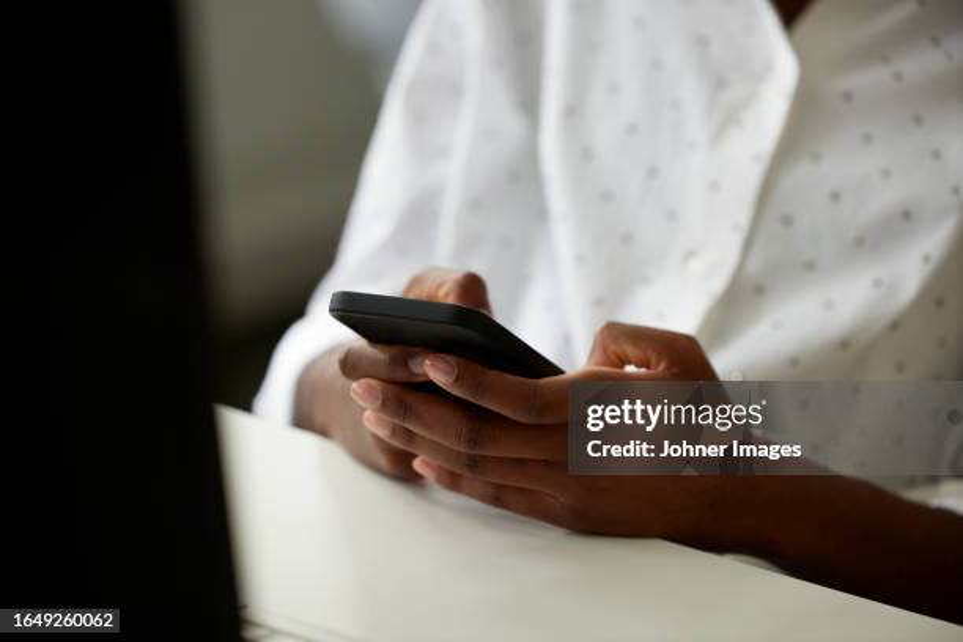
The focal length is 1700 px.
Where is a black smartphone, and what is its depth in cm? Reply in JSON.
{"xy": [441, 332], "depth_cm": 74.3}
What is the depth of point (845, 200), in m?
0.998
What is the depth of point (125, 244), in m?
0.545
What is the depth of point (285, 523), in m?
0.801
